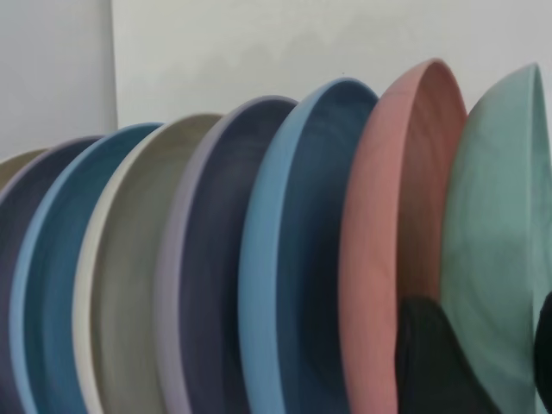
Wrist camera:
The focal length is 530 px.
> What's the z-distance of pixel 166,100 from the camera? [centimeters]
43.2 cm
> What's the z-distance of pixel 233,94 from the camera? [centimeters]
40.8 cm
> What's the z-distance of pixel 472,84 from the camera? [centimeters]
34.1 cm
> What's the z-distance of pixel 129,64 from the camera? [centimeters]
44.7 cm
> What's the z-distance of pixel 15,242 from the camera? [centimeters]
24.4 cm
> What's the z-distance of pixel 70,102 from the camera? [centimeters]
40.6 cm
